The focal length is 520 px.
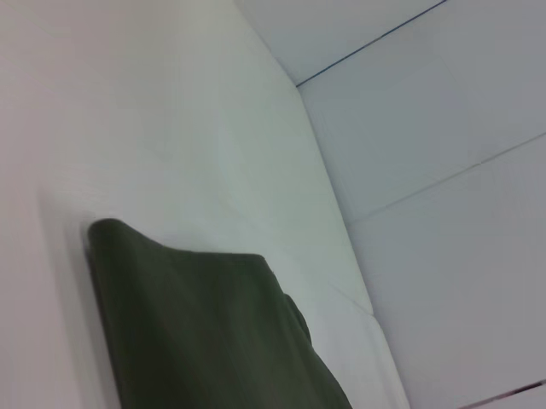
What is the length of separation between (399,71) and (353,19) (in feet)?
0.457

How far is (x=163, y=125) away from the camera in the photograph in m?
0.475

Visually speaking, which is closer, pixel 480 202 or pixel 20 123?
pixel 20 123

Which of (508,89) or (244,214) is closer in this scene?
(244,214)

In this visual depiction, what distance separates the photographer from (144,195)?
1.287ft

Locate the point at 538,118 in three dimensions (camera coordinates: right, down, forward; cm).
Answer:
(45.6, -15.1, 88.1)

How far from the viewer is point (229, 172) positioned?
22.64 inches

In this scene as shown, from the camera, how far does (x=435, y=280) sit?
2.900ft

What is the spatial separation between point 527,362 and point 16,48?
772 mm

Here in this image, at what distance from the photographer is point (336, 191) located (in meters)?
1.048

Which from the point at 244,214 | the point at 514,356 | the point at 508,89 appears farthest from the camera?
the point at 508,89

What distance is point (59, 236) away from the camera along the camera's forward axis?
0.959ft

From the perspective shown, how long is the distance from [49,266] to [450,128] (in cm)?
83.9

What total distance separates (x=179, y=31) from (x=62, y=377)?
480 mm

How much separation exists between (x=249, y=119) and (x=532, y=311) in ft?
1.685

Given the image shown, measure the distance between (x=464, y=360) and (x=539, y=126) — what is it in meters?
0.407

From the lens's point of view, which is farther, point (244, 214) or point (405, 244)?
point (405, 244)

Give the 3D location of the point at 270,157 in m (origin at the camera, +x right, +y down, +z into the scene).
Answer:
(0.005, -0.073, 0.747)

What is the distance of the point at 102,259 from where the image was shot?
0.304m

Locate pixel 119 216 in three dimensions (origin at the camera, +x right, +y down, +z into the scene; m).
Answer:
(-0.099, 0.006, 0.351)

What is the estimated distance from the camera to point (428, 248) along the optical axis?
2.984ft

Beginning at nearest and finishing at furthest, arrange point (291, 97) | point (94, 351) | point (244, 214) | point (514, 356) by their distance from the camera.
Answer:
point (94, 351) → point (244, 214) → point (514, 356) → point (291, 97)

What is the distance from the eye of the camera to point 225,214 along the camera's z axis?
0.513 metres
